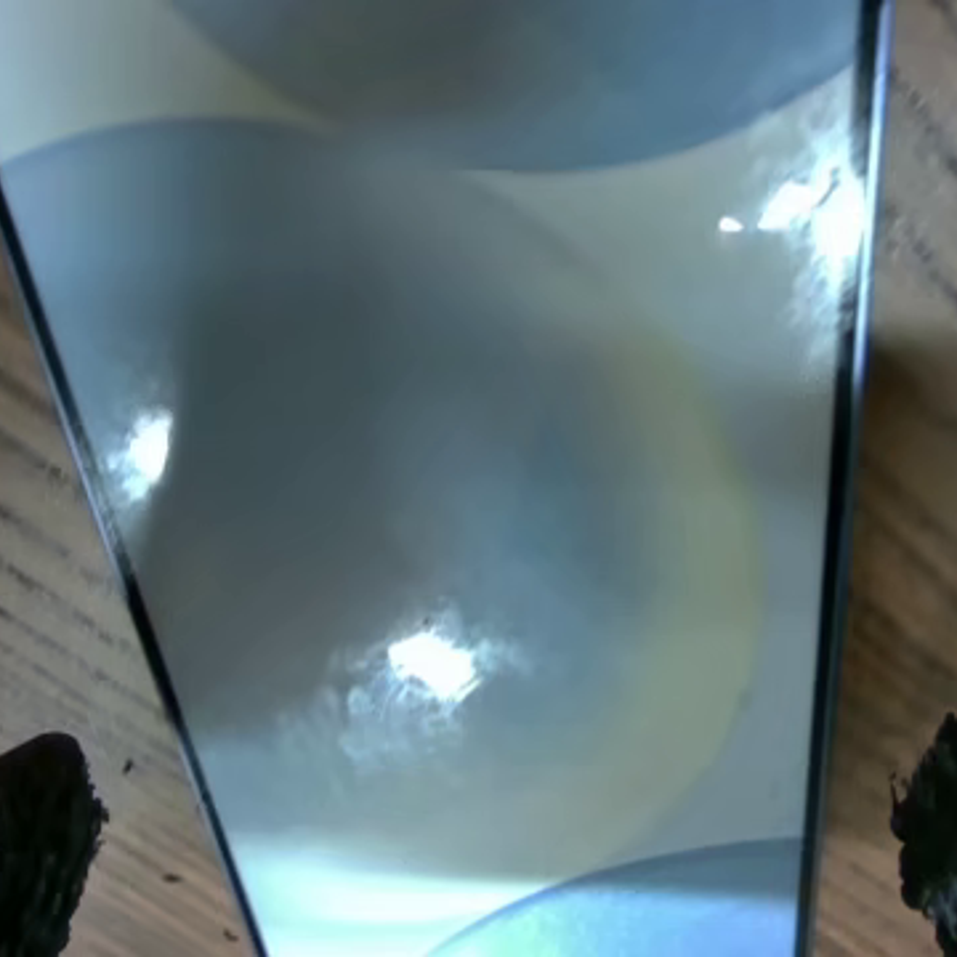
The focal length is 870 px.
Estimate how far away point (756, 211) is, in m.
0.073
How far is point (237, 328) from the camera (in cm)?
7.9
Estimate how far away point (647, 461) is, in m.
0.082
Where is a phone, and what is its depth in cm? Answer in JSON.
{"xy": [439, 243], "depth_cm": 7.5}
